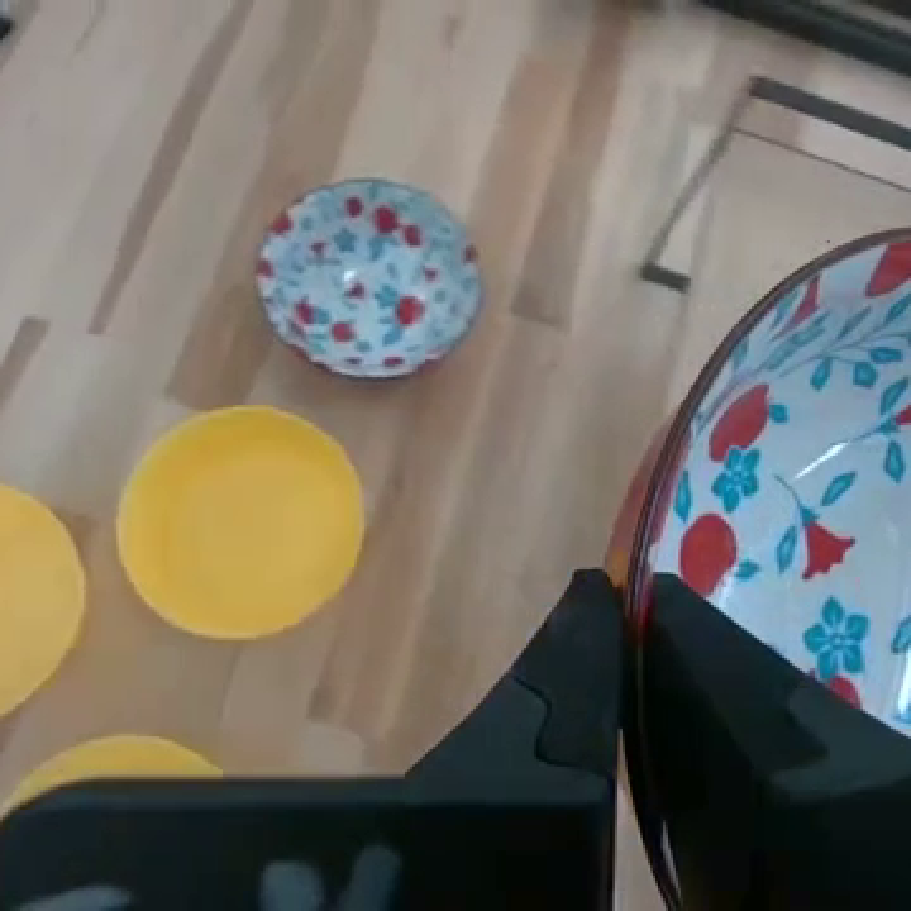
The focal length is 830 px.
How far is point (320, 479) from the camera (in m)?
0.457
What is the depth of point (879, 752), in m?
0.061
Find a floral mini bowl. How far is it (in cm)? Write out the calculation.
Pixel: (363, 274)
Edge pixels: (256, 278), (477, 278)
Size in pixels = 477 - 256 = 221 px
Physical size ≈ 11.9 cm
Depth = focal length × physical size / size in pixels = 830 × 11.9 / 221 = 44.7 cm
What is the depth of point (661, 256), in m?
0.545
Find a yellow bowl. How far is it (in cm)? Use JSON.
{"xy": [239, 507], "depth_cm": 45.4}
